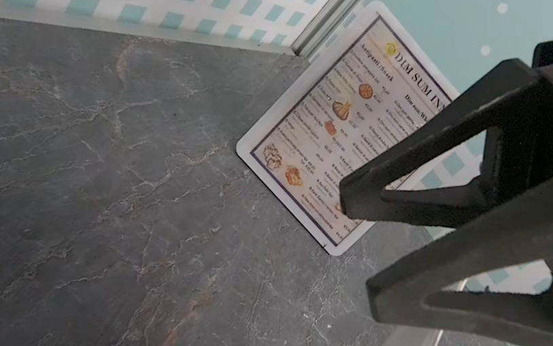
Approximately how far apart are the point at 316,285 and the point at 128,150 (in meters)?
0.222

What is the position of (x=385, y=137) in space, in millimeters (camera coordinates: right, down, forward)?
(122, -37, 482)

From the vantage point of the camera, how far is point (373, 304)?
0.426 feet

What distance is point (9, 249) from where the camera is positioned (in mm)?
319

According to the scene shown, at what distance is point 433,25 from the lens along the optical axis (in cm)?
73.1

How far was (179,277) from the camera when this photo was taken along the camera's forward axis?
383 mm

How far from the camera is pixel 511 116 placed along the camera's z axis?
149mm

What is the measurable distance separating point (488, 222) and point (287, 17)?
2.338 ft

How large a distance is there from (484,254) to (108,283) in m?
0.288

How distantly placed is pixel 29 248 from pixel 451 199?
0.276 metres

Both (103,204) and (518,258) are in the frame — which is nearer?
(518,258)

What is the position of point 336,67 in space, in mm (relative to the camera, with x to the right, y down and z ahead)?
(68, -106, 480)

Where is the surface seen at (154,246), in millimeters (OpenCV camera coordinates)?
(-92, 54, 387)

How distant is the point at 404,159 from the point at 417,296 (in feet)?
0.152

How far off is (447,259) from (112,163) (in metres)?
0.343

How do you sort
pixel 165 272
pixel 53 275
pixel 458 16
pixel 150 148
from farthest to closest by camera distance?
pixel 458 16
pixel 150 148
pixel 165 272
pixel 53 275

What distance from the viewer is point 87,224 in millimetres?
362

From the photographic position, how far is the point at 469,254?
0.381ft

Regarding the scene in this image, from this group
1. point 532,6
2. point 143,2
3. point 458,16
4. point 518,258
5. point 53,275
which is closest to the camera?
point 518,258

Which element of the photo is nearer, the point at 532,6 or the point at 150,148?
the point at 150,148

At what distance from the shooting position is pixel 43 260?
1.075 ft

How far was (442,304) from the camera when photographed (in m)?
0.130
